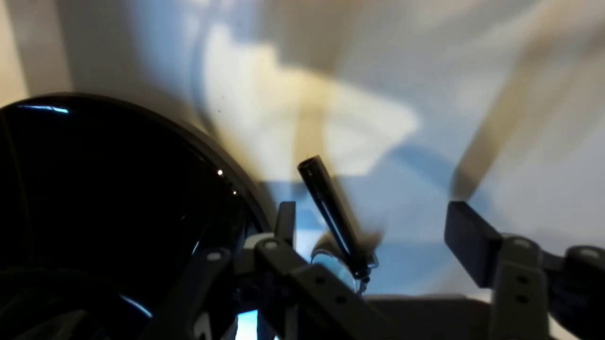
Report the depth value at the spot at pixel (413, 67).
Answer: about 15.8cm
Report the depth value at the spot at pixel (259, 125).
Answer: about 17.4cm
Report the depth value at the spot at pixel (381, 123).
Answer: about 16.9cm
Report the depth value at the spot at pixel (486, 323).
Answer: about 8.1cm
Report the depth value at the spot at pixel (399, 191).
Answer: about 18.1cm
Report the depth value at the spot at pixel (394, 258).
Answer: about 19.6cm
